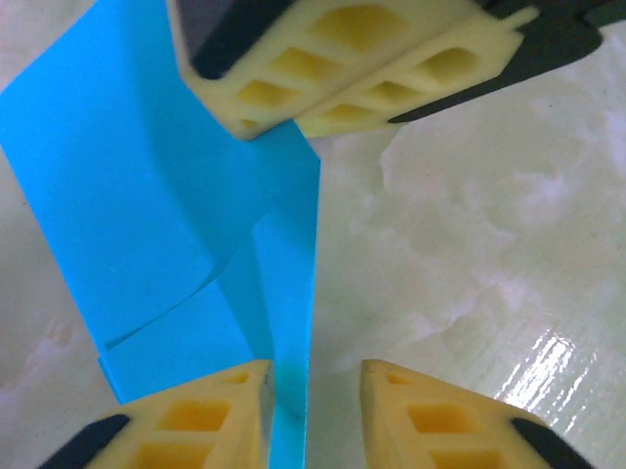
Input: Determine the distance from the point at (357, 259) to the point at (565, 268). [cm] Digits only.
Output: 6.5
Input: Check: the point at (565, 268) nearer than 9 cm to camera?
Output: No
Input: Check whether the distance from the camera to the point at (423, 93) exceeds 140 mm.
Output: No
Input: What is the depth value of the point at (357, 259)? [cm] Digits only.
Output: 12.4
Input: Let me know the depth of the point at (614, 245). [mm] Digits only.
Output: 120
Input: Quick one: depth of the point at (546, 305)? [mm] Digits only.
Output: 117
